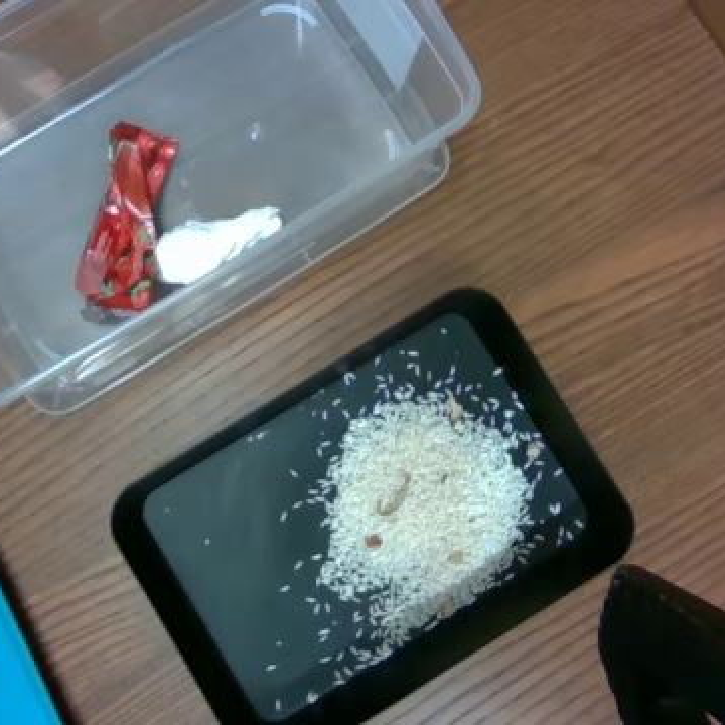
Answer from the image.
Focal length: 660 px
Is the red wrapper at <115, 272> less than 0.5 meters away from the gripper tips or not?
(A) Yes
(B) No
A
how far sideways is the black tray at <214, 546> from the tool tip
(A) right: 0.05 meters
(B) left: 0.05 meters
B
Along the gripper's forward direction, how far do the fingertips have left to the black tray at <214, 546>?
(A) 0.26 meters
(B) 0.48 meters
A
